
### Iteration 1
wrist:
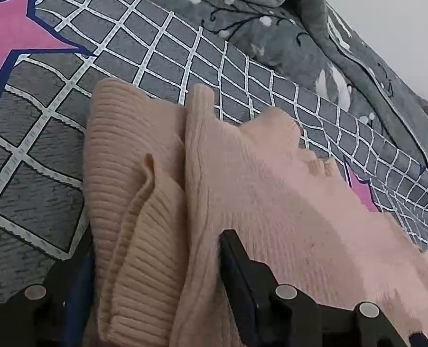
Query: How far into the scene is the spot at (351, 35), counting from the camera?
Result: It's roughly 540 millimetres from the lens.

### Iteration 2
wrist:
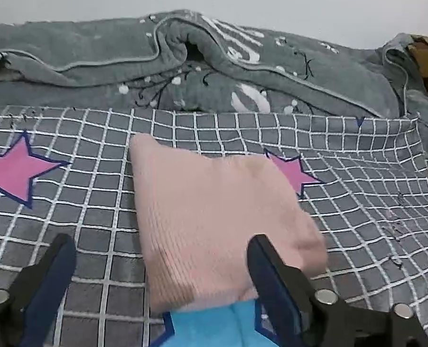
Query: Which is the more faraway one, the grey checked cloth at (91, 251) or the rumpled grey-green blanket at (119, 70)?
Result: The rumpled grey-green blanket is the farther one.
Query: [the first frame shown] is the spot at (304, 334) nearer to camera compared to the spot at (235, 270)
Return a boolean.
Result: true
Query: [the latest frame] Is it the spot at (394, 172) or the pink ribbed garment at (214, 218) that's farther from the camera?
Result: The spot at (394, 172) is more distant.
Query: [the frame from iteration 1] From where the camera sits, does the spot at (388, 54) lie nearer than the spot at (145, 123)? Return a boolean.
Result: false
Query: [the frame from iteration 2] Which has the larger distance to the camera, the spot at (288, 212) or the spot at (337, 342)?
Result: The spot at (288, 212) is the more distant one.
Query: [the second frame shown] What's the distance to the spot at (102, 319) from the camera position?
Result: I'd estimate 236 millimetres.
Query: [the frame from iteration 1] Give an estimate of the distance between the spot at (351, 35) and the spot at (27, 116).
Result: It's about 639 millimetres.
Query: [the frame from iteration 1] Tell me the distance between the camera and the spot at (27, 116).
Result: Roughly 131 millimetres.
